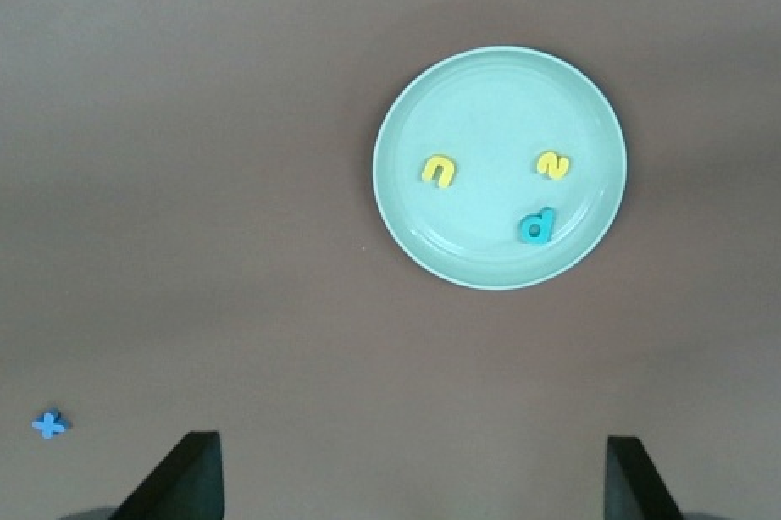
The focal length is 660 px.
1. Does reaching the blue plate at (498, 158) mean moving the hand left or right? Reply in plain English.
Right, judging by the image.
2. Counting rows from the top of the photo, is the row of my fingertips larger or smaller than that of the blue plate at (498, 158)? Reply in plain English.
The row number is larger for the fingertips.
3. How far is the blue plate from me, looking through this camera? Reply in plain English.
About 52.9 centimeters.
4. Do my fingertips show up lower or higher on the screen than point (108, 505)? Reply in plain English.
In the camera image, the fingertips appear higher than point (108, 505).
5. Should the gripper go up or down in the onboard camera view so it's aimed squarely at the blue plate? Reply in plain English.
Looks like up.
